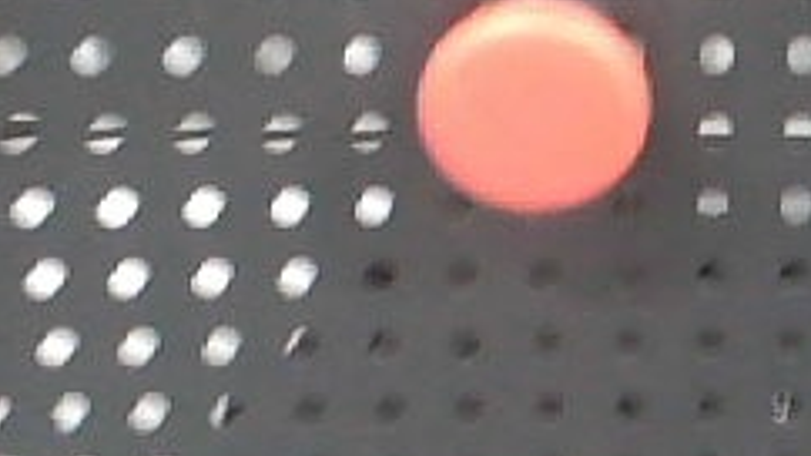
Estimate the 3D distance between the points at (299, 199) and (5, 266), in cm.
6.0
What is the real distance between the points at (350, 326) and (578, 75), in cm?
8.4
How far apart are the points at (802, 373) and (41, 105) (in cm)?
15.3
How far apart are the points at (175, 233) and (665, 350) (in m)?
0.097
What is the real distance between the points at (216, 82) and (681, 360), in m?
0.105
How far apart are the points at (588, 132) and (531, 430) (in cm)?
8.5
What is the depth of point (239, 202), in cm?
30.8
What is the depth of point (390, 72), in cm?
29.8
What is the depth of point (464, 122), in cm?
27.6
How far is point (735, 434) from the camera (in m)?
0.333
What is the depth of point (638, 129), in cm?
27.6
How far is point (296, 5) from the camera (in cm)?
29.2
